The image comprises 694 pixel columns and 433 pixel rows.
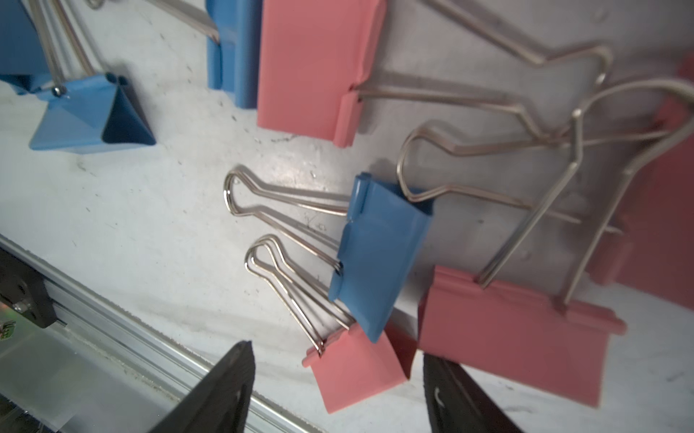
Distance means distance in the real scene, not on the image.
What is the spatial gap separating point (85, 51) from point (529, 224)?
0.169m

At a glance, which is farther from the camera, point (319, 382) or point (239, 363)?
point (319, 382)

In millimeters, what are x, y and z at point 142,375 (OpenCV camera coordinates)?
(-171, 130, 212)

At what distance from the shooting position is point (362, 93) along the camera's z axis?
68 mm

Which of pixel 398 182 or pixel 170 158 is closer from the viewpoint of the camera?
pixel 398 182

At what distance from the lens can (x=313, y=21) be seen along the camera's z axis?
58 mm

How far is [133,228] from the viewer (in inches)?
5.22

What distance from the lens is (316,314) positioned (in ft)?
0.374

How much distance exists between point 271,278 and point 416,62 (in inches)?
3.82

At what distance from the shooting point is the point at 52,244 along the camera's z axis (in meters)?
0.169

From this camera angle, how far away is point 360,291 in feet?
0.275

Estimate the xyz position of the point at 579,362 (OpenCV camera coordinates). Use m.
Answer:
(0.065, 0.036, 0.065)

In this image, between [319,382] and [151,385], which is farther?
[151,385]

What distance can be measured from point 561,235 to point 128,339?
0.277m

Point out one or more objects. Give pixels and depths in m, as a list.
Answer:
- pink clip (360, 374): 0.103 m
- small blue clip (378, 254): 0.076 m

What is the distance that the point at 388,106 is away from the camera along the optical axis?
7.0cm

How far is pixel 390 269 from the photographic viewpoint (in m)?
0.073

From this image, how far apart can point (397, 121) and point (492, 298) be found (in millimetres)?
57
